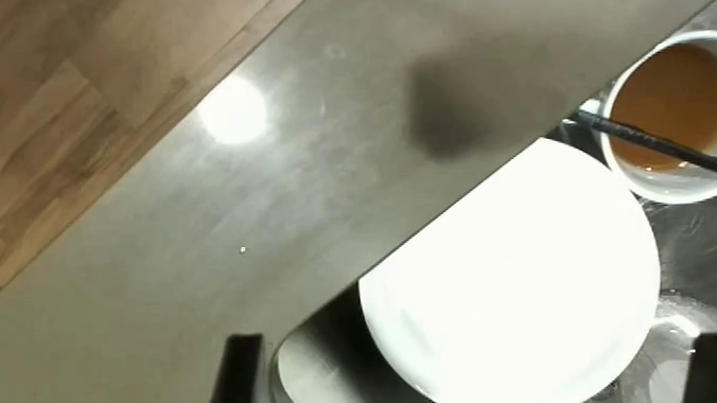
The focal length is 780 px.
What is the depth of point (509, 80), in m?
0.28
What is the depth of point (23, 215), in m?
1.31
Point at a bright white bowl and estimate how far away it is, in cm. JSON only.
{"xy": [510, 280], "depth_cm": 43.5}
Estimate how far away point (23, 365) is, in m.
0.35
